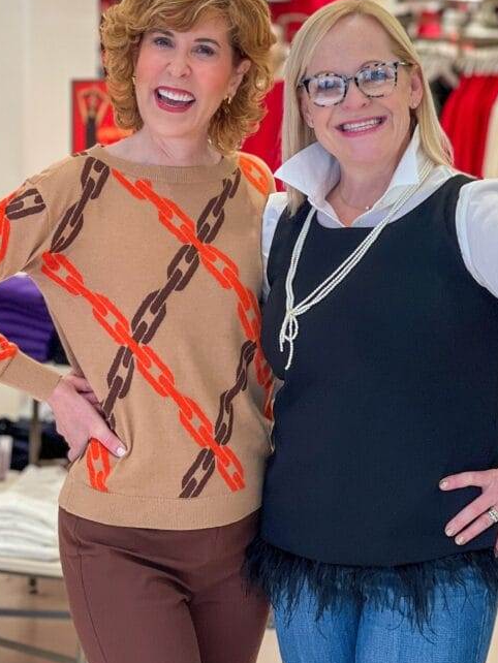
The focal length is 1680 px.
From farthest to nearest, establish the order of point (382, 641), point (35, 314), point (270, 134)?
1. point (270, 134)
2. point (35, 314)
3. point (382, 641)

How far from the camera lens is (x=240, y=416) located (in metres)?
2.42

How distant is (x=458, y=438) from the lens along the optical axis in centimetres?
224

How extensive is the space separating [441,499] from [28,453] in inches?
111

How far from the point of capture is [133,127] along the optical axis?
2.59 meters

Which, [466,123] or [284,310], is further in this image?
[466,123]

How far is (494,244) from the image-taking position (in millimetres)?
2149

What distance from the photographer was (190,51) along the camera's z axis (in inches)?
96.7

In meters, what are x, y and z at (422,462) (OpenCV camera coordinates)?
(0.23, 0.17, 2.23)

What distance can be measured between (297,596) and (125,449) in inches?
12.9

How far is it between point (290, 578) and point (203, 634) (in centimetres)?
22

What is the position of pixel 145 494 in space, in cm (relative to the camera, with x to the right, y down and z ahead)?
(-15, 23, 238)

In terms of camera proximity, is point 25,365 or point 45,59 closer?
point 25,365

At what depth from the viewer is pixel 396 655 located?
2.21 metres

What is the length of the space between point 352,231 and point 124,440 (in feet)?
1.48

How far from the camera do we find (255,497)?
2.44 metres

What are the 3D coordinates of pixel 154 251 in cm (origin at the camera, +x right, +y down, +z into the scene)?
(-14, -12, 242)

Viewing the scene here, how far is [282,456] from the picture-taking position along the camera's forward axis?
91.7 inches

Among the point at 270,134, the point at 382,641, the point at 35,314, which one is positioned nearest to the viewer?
the point at 382,641

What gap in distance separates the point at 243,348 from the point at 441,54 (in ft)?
15.1

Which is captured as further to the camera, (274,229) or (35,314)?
(35,314)

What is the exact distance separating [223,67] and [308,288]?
408 mm

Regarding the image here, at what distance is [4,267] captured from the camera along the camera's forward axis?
2.46 m
